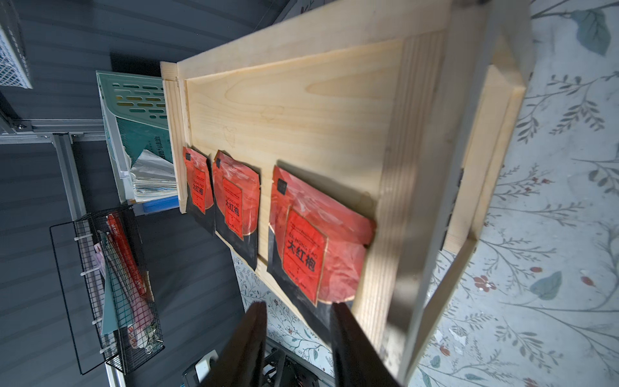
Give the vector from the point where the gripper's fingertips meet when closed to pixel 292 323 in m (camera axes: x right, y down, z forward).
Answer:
(-0.021, 0.284, 0.483)

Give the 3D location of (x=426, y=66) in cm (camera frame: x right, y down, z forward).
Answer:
(4.2, -3.8, 7.2)

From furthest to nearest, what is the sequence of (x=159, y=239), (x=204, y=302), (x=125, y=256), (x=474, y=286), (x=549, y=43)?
1. (x=204, y=302)
2. (x=159, y=239)
3. (x=125, y=256)
4. (x=474, y=286)
5. (x=549, y=43)

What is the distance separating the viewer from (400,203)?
8.3 cm

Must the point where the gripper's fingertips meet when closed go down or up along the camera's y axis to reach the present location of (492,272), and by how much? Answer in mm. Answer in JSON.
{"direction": "down", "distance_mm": 38}

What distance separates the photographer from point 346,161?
107 mm

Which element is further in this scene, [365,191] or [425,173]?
[365,191]

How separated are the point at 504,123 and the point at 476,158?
3.5 cm

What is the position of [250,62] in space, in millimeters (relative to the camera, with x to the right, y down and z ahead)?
(-35, -82, 150)

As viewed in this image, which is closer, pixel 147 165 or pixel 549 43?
pixel 549 43

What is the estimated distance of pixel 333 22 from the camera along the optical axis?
0.320 feet

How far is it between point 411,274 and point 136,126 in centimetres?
50.9

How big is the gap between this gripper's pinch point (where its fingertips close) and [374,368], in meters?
0.039

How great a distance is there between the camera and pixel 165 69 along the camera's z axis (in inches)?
9.92

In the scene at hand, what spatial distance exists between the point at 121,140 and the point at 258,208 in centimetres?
37.9

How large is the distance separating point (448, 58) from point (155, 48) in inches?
21.94

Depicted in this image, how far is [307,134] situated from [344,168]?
3.1cm

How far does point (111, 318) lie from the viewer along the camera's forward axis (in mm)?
470

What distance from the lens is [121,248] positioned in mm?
520

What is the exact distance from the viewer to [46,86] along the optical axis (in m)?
0.450

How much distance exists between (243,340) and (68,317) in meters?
0.781

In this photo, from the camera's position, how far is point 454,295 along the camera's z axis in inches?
10.87

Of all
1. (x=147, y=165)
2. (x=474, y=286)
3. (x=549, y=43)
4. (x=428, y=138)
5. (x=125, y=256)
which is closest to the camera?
(x=428, y=138)

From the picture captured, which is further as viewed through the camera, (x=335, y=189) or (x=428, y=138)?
(x=335, y=189)

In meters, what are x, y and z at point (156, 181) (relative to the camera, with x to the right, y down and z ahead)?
(-0.274, -0.014, 0.413)

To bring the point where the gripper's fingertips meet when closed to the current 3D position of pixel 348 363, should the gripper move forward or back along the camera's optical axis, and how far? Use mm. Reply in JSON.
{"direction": "back", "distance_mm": 27}

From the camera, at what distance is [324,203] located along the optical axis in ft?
0.383
